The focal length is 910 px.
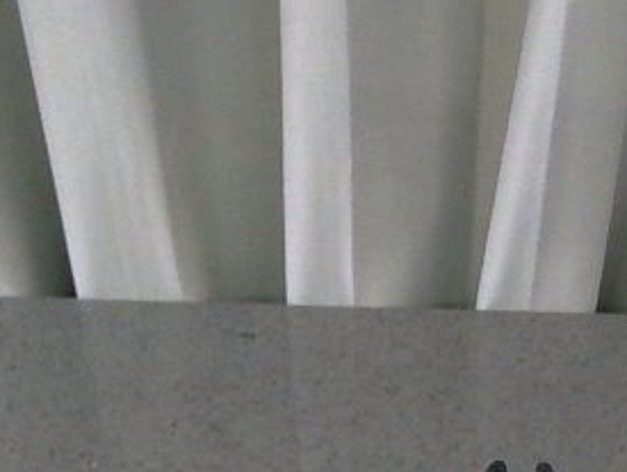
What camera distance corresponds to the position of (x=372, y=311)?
64.7 centimetres

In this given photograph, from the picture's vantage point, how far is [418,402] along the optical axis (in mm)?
551

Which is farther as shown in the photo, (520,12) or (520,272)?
(520,272)

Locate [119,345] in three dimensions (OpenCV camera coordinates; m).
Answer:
(-0.128, 0.074, 0.622)

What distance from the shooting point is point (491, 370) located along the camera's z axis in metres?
0.577

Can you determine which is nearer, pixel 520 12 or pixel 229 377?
pixel 520 12

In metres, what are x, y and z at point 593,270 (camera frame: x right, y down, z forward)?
(0.195, 0.024, 0.616)

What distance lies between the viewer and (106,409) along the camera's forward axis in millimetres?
560

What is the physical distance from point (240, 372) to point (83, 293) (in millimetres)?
157

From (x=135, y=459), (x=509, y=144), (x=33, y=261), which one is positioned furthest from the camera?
(x=33, y=261)

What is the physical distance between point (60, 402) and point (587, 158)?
359 millimetres

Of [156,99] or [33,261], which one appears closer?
[156,99]

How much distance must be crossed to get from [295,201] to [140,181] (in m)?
0.101

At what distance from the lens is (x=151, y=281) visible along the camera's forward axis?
2.161ft

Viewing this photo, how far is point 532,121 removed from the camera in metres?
0.551

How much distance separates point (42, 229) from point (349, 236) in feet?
0.752

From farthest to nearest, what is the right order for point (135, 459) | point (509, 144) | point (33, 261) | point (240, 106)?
point (33, 261) > point (240, 106) > point (509, 144) > point (135, 459)

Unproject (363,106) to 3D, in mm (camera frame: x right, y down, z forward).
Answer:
(32, -79, 568)

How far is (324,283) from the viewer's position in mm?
641

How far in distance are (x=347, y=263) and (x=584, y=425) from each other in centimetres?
19.7

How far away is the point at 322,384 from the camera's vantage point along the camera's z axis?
1.880ft

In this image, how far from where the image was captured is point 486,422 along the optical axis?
53.0 cm

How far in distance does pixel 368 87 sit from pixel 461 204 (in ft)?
0.385
